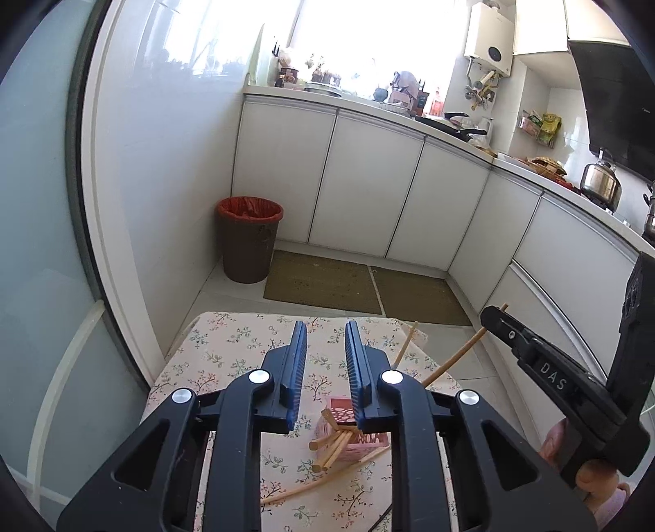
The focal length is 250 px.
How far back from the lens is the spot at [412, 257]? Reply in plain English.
The spot at [412, 257] lies at roughly 1.303 metres from the camera.
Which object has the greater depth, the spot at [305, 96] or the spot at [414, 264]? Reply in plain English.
Of the spot at [305, 96] and the spot at [414, 264], the one farther from the camera is the spot at [414, 264].
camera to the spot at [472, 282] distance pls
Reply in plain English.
By my estimate, the spot at [472, 282] is 1.115 metres from the camera.
